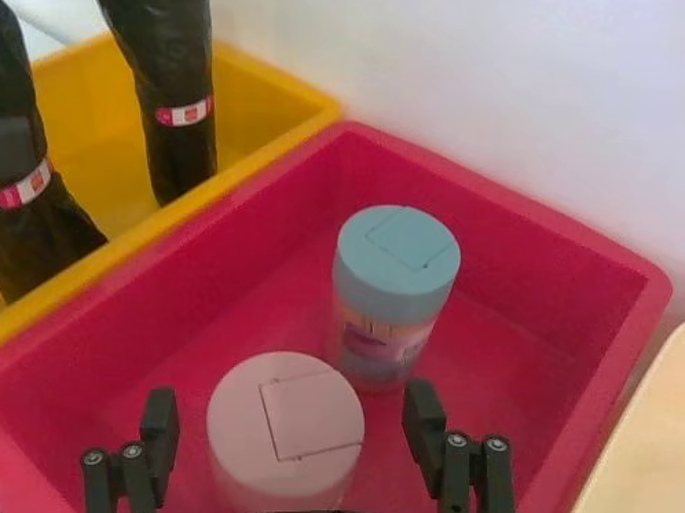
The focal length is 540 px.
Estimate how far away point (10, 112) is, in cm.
20.0
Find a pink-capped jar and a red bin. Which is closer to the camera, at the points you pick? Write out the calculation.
Pink-capped jar: at (285, 431), depth ≈ 16.4 cm
Red bin: at (571, 307), depth ≈ 25.8 cm
Comparison: 16.4 < 25.8
Closer: pink-capped jar
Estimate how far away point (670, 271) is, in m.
0.25
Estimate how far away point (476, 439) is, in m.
0.25
